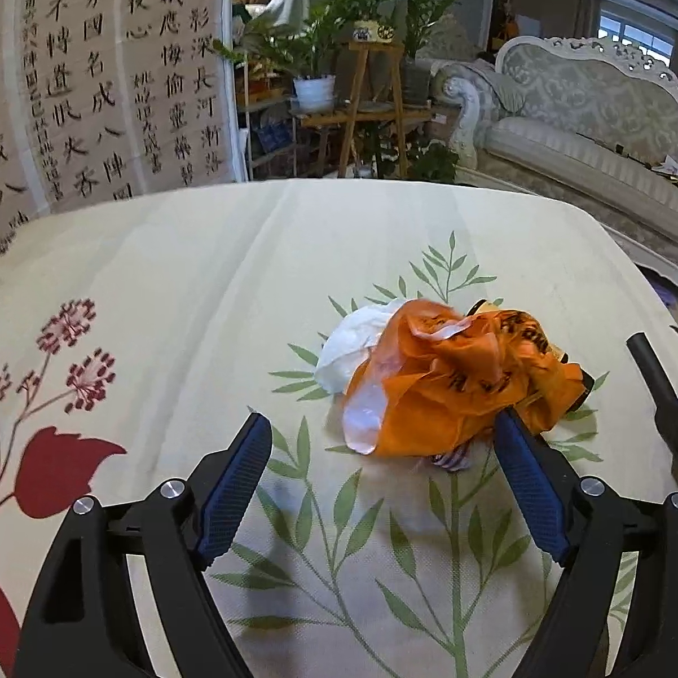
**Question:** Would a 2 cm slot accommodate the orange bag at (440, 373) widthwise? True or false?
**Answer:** false

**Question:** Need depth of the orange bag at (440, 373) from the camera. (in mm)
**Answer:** 108 mm

